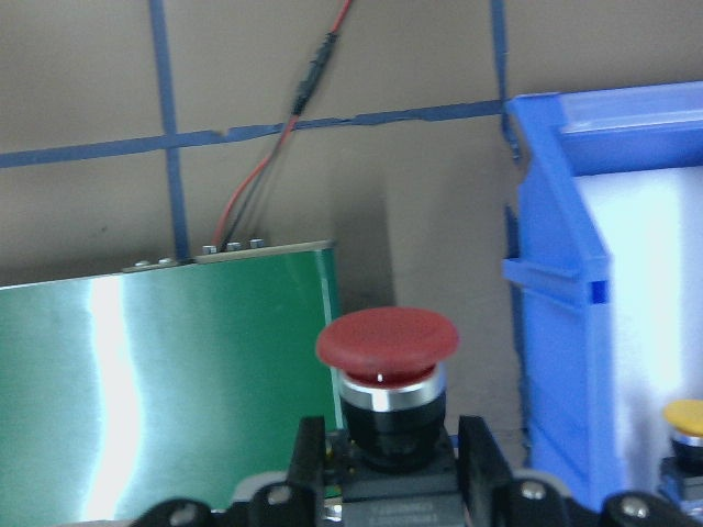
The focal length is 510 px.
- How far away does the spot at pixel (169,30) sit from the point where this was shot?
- It's about 35.9 cm away.
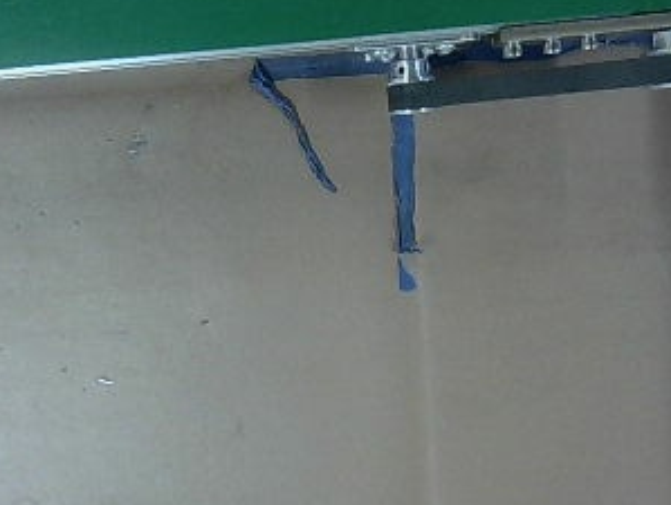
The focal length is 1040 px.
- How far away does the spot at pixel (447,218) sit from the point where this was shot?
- It's about 46.5 cm away.
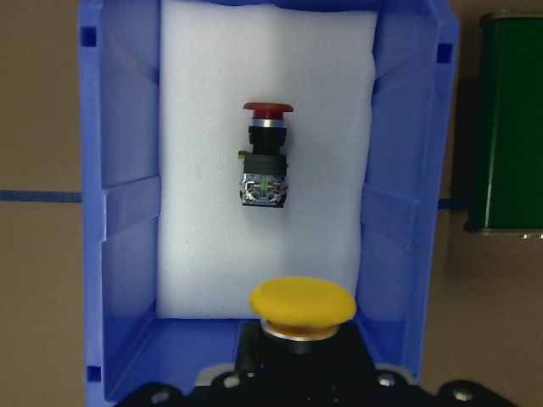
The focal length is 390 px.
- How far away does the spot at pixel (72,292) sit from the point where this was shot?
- It's about 36.5 cm away.
